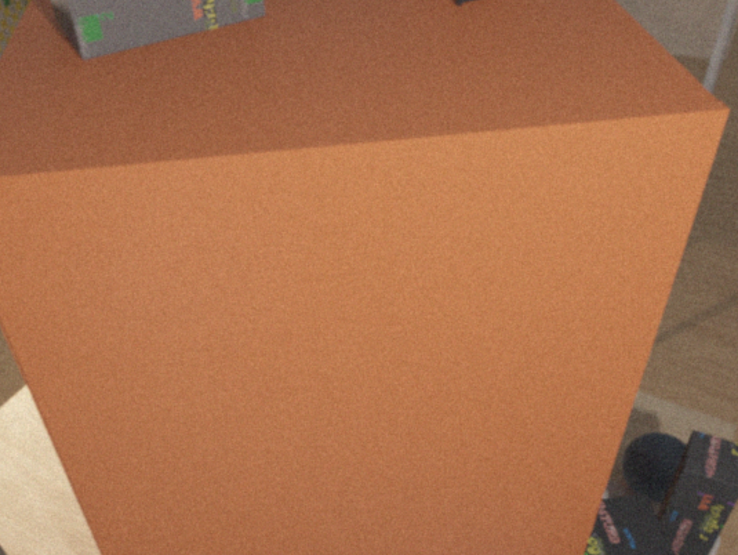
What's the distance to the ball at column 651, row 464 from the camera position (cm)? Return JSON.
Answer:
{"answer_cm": 73.8}
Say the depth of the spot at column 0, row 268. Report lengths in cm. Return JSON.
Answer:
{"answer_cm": 32.9}
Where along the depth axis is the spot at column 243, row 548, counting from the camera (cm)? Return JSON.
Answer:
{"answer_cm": 48.6}
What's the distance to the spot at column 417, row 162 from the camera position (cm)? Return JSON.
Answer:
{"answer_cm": 32.6}
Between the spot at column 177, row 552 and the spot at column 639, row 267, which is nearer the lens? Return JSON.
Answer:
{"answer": "spot at column 639, row 267"}
